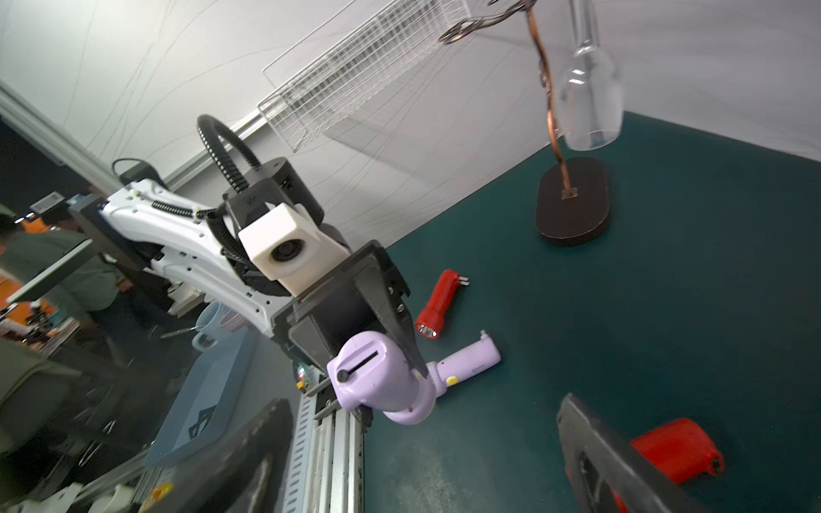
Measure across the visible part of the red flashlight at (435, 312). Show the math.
Real size ≈ 12.7 cm
Edges: (422, 334), (458, 274)
Size in pixels = √((458 - 422)² + (334 - 274)²) = 70 px
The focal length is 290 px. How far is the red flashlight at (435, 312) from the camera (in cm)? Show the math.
Depth = focal length × real size / size in pixels = 290 × 12.7 / 70 = 52.6 cm
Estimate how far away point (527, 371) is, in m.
0.389
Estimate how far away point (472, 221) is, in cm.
67.8
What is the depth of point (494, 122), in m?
0.716
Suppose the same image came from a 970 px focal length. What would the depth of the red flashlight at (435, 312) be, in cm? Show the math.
Depth = focal length × real size / size in pixels = 970 × 12.7 / 70 = 176.0 cm
